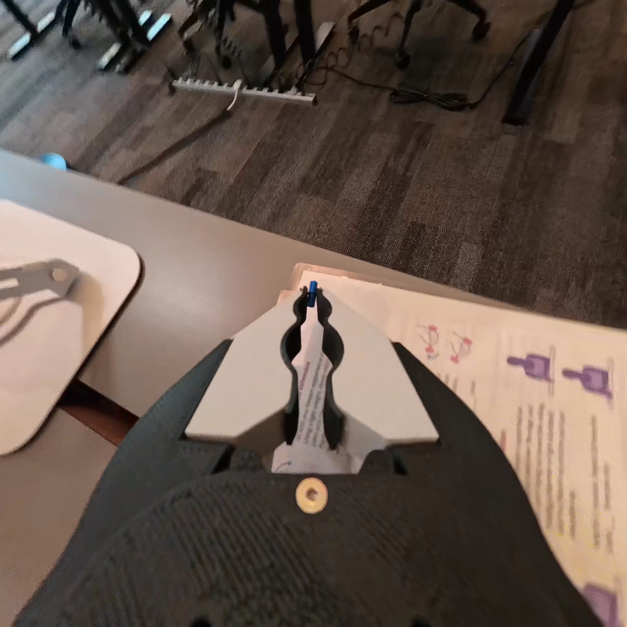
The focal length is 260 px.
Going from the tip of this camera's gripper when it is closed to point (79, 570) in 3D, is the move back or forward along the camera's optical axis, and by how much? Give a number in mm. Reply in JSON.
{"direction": "back", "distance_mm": 109}

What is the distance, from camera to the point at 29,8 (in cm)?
217.8

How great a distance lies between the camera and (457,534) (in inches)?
1.77

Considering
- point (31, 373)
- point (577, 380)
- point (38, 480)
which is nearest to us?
point (577, 380)

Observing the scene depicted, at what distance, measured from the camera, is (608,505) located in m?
0.12

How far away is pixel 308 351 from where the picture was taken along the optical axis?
16.8 cm

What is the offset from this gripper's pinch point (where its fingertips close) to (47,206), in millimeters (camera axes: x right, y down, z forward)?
(-259, -90, 104)

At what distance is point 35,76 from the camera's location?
72.48 inches

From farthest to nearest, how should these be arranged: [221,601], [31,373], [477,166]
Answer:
[477,166] > [31,373] > [221,601]

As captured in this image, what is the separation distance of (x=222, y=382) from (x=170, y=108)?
1.97 m

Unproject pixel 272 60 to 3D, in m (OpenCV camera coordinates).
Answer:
(-0.225, -1.382, 1.435)

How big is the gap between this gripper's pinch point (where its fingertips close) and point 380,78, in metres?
1.62

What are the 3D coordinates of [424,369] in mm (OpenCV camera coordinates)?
(35, 18, 83)

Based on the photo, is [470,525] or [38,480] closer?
[470,525]

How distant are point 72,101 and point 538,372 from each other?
2611 millimetres

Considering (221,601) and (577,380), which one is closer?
(221,601)

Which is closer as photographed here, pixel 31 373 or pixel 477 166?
pixel 31 373

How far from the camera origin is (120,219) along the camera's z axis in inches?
9.32

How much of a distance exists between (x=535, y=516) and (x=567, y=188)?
130.1 centimetres

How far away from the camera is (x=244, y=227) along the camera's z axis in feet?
0.69

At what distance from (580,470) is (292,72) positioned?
185.8 cm

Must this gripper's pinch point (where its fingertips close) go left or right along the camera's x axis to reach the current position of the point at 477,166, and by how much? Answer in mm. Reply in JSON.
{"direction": "right", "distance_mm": 632}

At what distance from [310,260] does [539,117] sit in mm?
1445

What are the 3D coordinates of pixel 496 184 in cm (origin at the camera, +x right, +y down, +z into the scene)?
(67.5, -47.6, 97.2)

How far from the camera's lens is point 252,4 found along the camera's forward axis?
143.3cm

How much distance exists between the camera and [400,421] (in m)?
0.07

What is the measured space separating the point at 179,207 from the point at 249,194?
103.1cm
